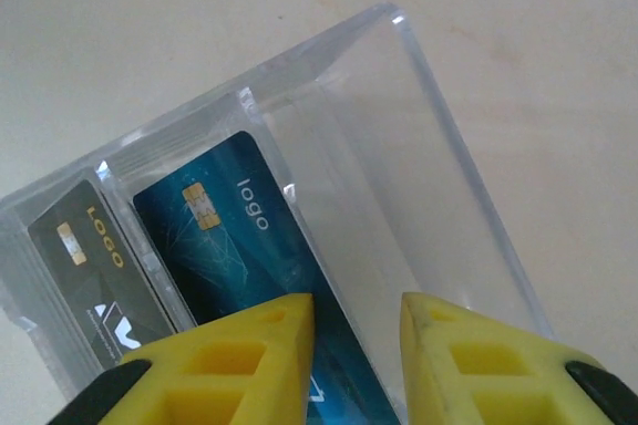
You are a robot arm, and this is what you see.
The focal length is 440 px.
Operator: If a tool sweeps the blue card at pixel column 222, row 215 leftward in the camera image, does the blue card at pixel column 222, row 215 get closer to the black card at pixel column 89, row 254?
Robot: yes
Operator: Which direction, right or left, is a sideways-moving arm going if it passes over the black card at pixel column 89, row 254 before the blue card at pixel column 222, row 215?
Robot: right
